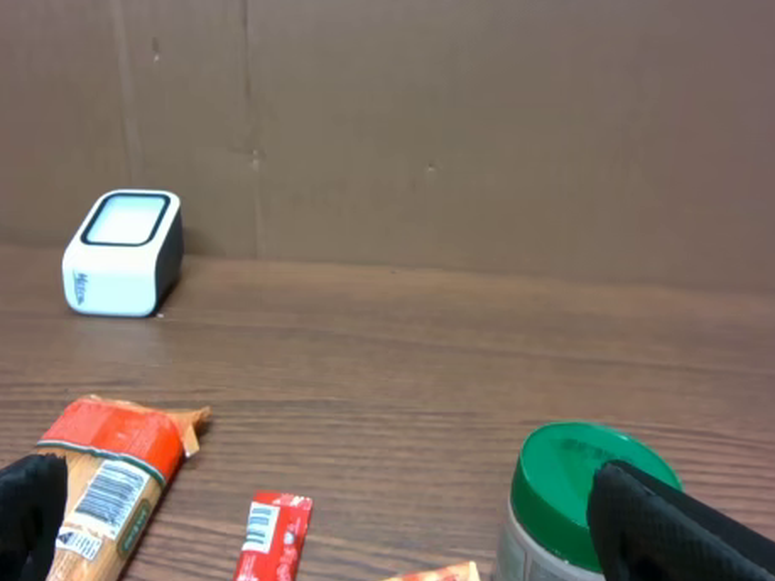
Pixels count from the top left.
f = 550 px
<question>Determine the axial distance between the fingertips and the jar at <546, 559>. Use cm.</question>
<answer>It's 8.5 cm.</answer>
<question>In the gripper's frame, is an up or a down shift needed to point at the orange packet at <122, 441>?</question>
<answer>It's down.</answer>
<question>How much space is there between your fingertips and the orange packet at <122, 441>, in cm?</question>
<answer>The orange packet at <122, 441> is 26.2 cm away.</answer>
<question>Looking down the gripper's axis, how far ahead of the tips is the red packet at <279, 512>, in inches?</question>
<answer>Something like 6.0 in.</answer>
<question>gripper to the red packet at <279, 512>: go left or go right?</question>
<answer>I'd say left.</answer>
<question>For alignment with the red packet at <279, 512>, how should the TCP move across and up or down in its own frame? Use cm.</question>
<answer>Move the gripper 2.9 cm to the left and 17.0 cm down.</answer>
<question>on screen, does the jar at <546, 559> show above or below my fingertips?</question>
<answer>In the camera image, the jar at <546, 559> is below the fingertips.</answer>
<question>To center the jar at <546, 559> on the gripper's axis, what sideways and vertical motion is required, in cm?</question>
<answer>In gripper coordinates, pointing the fingers straight at the jar at <546, 559> calls for a shift of 8.9 cm to the right and 12.4 cm down.</answer>
